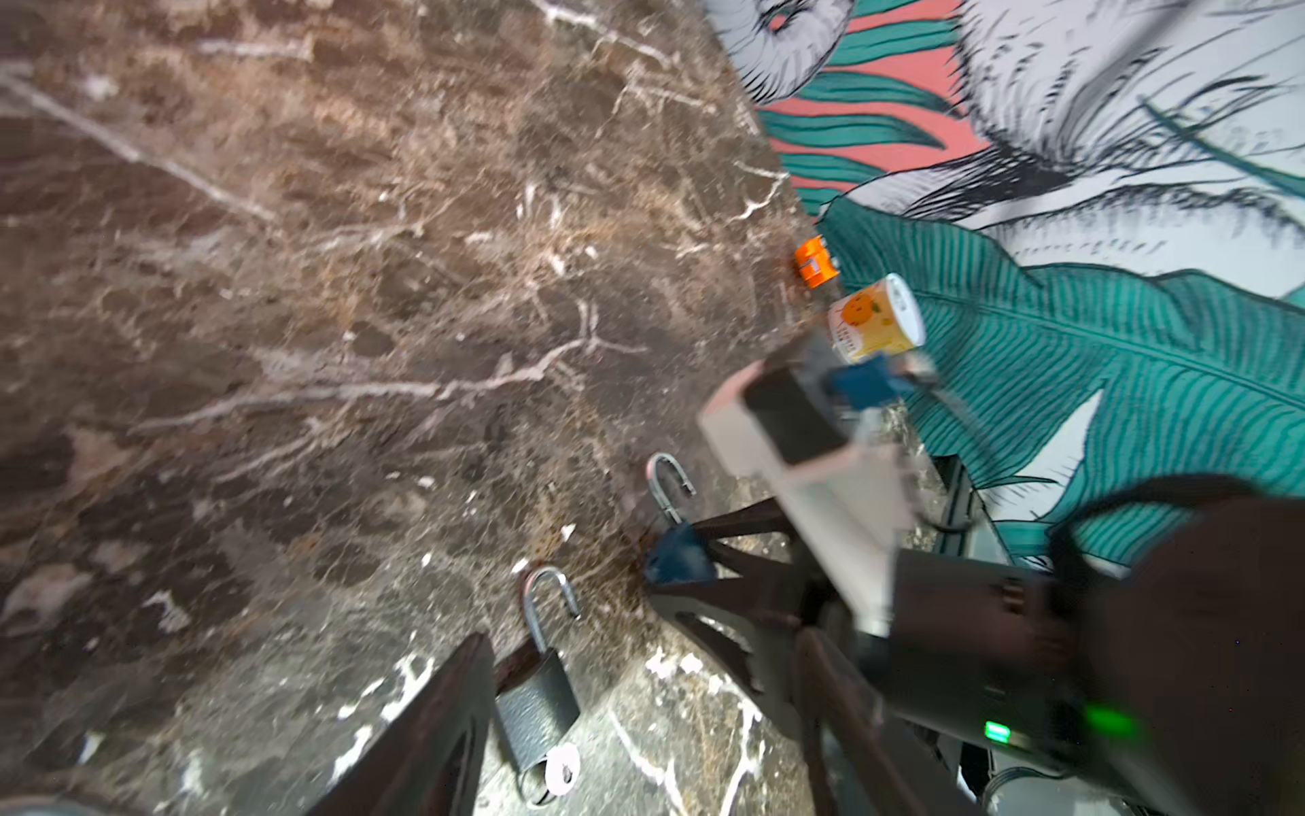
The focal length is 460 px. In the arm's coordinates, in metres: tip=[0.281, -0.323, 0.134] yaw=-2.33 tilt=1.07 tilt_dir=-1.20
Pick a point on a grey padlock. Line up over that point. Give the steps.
Grey padlock: at (537, 709)
Where the gripper would land: (443, 647)
Error right in the picture ~ 0.036 m
Error up in the picture ~ -0.021 m
Picture right, in the arm's axes = (cos(yaw), sin(yaw)) = (cos(-2.33), sin(-2.33)) = (-0.688, -0.725)
Picture up, in the arm's axes = (-sin(yaw), cos(yaw)) = (0.725, -0.688)
Move = error right * picture right + error up * picture up = 0.036 * (-0.688, -0.725) + (-0.021) * (0.725, -0.688) = (-0.040, -0.012) m
New position = tip + move = (0.281, -0.323) + (-0.040, -0.012) = (0.241, -0.335) m
Distance to move = sqrt((-0.040)**2 + (-0.012)**2) = 0.042 m
Already lined up (within 0.02 m)? 0.042 >= 0.02, so no
